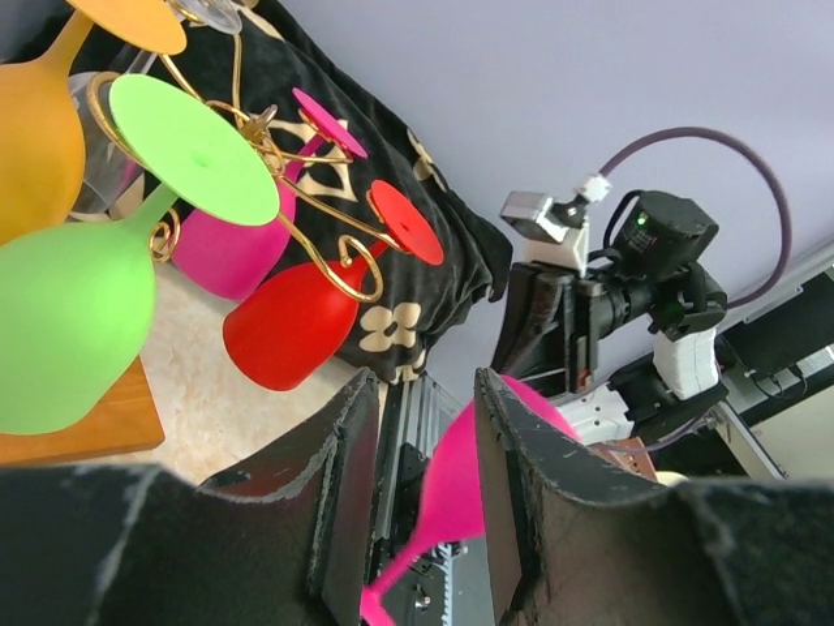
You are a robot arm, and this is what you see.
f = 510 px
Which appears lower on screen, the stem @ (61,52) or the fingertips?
The fingertips
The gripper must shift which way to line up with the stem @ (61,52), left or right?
Left
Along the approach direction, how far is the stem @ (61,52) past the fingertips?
16.5 centimeters
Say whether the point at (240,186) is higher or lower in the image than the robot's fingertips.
Higher
